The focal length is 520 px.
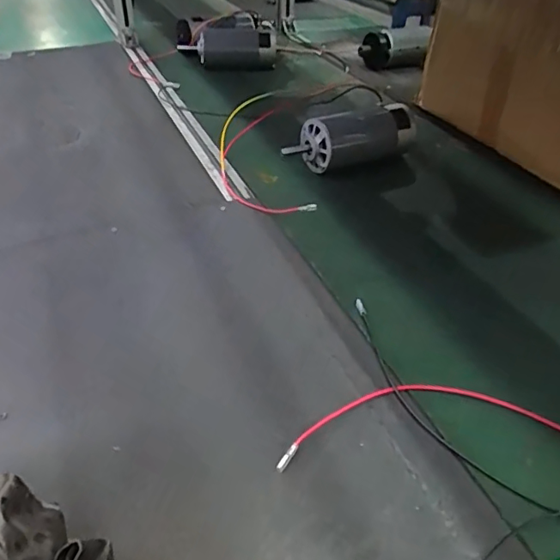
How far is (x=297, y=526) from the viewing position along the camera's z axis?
0.363 m

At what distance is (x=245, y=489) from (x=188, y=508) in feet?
0.141

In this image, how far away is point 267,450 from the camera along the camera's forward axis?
0.411m

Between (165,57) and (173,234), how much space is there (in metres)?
0.755

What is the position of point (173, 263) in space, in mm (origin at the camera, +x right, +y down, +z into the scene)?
(-126, -20, 619)

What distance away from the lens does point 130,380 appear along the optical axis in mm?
465

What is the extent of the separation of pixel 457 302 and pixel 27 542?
46.3 centimetres

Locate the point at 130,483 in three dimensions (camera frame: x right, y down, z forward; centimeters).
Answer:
(-11.1, 15.1, 38.8)

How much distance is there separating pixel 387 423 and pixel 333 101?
2.334 feet

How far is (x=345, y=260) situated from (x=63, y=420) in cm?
35.6

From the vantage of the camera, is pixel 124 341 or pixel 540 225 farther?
pixel 540 225

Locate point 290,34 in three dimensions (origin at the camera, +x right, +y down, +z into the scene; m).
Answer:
(0.030, -0.696, 1.485)

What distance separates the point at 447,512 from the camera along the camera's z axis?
37.2 cm

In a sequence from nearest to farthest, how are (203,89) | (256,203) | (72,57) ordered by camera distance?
(256,203) → (203,89) → (72,57)

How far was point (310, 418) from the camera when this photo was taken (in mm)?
426

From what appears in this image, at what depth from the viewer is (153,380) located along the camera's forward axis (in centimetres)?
46.6

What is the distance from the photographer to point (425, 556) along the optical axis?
0.347m

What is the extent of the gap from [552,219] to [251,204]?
15.51 inches

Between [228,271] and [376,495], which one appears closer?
[376,495]

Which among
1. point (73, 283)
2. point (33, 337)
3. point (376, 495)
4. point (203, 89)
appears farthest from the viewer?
point (203, 89)

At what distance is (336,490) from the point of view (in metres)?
0.384

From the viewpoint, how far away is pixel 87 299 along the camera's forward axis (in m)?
0.559

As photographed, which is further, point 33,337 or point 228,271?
point 228,271
